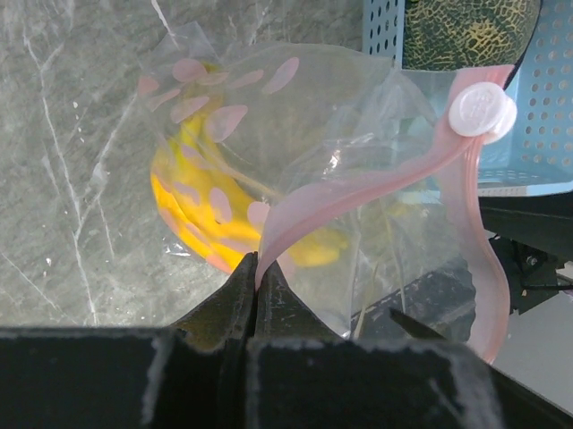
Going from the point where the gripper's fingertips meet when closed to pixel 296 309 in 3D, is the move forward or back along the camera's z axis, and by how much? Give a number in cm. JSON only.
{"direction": "back", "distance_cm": 5.8}

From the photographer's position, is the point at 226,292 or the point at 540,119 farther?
the point at 540,119

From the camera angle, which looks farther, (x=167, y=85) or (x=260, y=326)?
(x=167, y=85)

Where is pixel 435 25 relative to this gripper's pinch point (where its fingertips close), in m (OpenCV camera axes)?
(0.121, -0.160, 0.141)

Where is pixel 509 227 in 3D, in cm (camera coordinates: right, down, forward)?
(9.1, 0.5, 15.9)

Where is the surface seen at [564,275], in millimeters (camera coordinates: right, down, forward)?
(368, 81, 514)

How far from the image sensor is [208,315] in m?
0.09

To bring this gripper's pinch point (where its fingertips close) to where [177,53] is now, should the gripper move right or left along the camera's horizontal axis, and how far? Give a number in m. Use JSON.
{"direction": "left", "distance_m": 0.087}

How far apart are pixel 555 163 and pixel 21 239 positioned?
0.52 meters

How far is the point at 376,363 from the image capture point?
33 mm

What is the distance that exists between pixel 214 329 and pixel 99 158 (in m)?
0.31

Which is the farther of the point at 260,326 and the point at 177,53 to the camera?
the point at 177,53

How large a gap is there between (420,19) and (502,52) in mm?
67

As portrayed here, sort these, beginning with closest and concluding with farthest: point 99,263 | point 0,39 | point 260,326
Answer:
point 260,326 < point 0,39 < point 99,263

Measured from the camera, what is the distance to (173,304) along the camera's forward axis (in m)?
0.39

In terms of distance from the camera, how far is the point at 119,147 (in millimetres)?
343

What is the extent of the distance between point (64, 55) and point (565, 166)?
0.48 meters

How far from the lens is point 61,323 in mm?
364

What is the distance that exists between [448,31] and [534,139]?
206 mm

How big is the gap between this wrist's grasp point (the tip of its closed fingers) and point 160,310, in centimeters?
27.7

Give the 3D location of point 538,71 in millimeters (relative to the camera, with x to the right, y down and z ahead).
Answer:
(266, -151, 410)

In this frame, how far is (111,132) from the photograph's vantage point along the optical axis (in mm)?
339

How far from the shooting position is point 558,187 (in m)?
0.38

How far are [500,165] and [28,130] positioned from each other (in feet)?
1.59

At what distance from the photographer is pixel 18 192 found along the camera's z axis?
33.0 centimetres

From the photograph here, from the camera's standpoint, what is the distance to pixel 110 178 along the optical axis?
0.35 m

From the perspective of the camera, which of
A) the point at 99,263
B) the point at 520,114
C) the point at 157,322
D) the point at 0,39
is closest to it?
the point at 0,39
